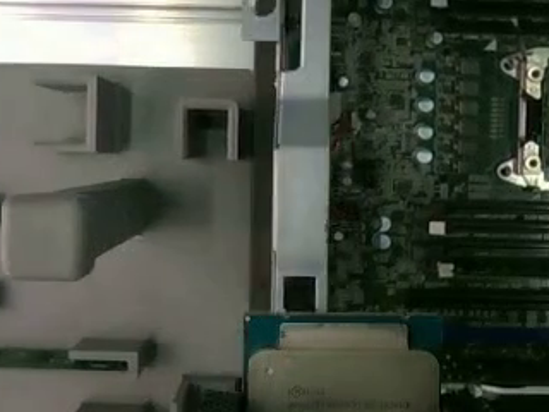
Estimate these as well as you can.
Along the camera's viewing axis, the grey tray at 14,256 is 237 millimeters out.
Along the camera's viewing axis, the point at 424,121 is 355 millimeters out.
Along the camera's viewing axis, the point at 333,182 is 358 millimeters out.
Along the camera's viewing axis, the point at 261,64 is 354 millimeters out.
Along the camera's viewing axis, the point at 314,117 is 215 millimeters out.
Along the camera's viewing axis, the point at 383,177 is 359 millimeters out.
